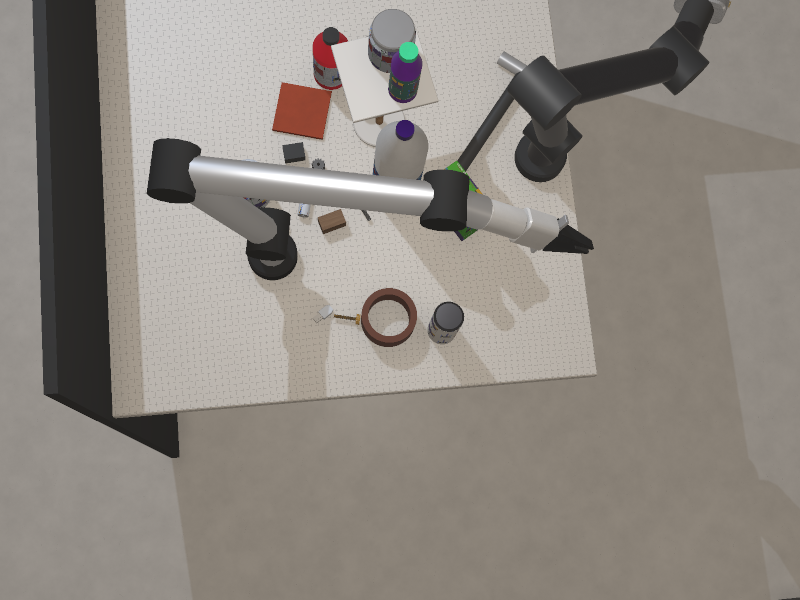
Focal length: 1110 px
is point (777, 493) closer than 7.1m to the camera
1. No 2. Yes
2. Yes
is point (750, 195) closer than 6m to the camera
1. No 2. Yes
2. Yes
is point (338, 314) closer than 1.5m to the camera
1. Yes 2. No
2. No
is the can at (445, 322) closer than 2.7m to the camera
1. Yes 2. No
1. Yes
